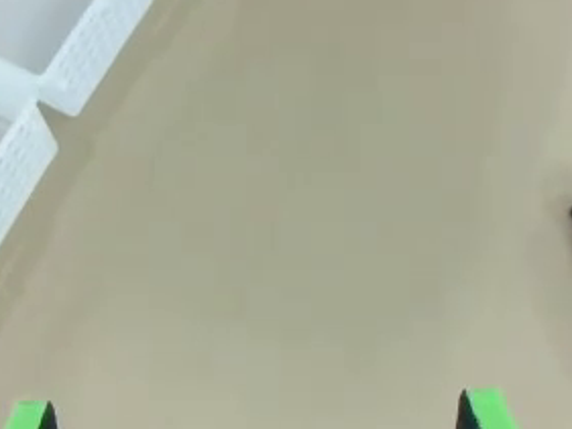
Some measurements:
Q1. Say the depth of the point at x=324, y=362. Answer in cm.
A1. 42.4

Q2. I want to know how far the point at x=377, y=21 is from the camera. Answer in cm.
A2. 48.7

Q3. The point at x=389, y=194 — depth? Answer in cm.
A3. 45.2

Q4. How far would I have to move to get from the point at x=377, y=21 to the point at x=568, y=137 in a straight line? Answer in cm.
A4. 14.9

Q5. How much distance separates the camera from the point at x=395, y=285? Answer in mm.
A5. 435

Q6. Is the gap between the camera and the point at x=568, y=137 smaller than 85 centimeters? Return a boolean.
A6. True

